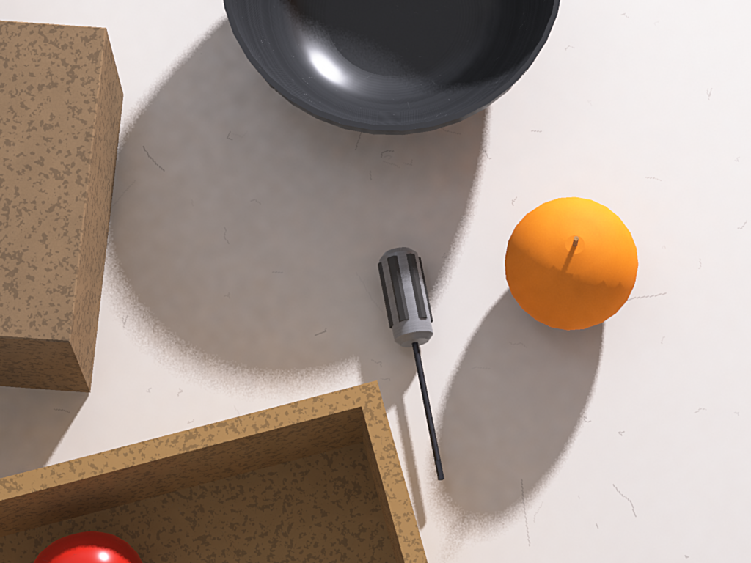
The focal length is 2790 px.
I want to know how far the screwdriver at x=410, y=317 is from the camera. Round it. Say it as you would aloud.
One hundred forty-two centimetres
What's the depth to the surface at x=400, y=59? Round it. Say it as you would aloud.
One hundred forty-eight centimetres
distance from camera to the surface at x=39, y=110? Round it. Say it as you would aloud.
One hundred thirty-eight centimetres
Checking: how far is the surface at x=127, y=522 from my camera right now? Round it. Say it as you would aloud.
One hundred forty-one centimetres
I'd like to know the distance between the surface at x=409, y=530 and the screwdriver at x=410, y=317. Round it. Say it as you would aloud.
Thirteen centimetres
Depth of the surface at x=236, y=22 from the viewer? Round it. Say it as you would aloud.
One hundred forty-three centimetres
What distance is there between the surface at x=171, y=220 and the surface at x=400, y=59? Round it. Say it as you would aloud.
Fifteen centimetres
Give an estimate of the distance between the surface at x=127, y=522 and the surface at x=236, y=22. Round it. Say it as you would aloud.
Twenty-six centimetres
